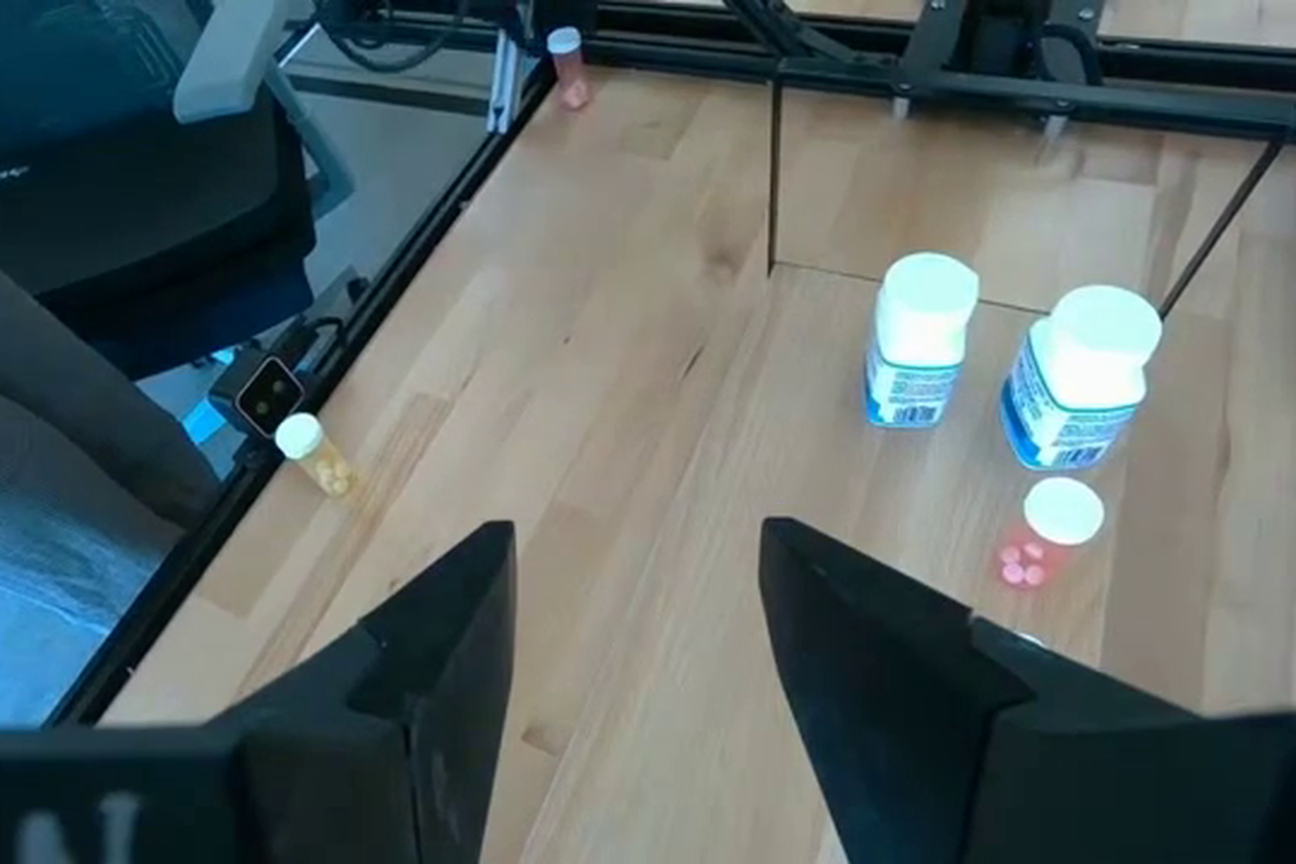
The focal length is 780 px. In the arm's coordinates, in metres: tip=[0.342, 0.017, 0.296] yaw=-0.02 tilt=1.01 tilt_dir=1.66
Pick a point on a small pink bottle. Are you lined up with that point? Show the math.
Small pink bottle: pixel (1054, 514)
Going straight down, the gripper lands at: (712, 862)
Offset right in the picture: about 0.147 m
Offset up in the picture: about 0.104 m
Picture right, in the arm's axes = (cos(yaw), sin(yaw)) = (cos(-0.02), sin(-0.02)) = (1.000, -0.020)
Picture up, in the arm's axes = (-sin(yaw), cos(yaw)) = (0.020, 1.000)
Move = offset right * picture right + offset up * picture up = 0.147 * (1.000, -0.020) + 0.104 * (0.020, 1.000) = (0.149, 0.101) m
Goal = tip + move = (0.342, 0.017) + (0.149, 0.101) = (0.491, 0.118) m
Distance to move = sqrt(0.149^2 + 0.101^2) = 0.180 m
Lined up (within 0.02 m)? 0.180 >= 0.02, so no
